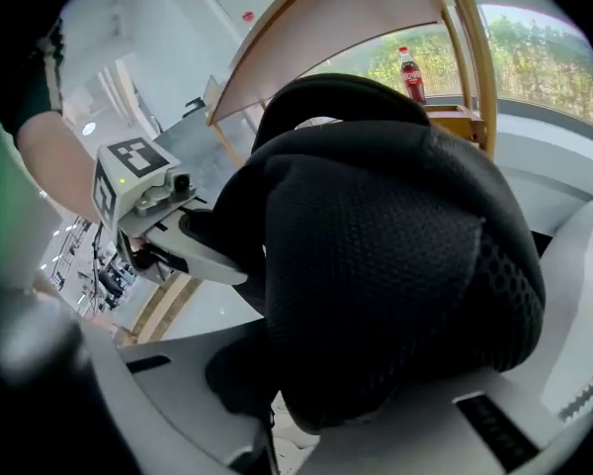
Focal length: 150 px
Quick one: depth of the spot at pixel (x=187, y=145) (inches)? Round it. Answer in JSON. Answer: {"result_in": 62}
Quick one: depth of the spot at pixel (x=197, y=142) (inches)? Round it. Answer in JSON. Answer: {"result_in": 55}
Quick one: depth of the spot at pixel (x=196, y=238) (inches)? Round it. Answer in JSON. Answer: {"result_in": 4}
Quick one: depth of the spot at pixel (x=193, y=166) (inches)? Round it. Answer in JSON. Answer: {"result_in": 73}
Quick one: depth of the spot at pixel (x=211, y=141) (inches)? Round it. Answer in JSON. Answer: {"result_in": 50}
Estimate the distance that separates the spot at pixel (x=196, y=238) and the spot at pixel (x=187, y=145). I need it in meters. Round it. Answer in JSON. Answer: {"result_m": 2.34}
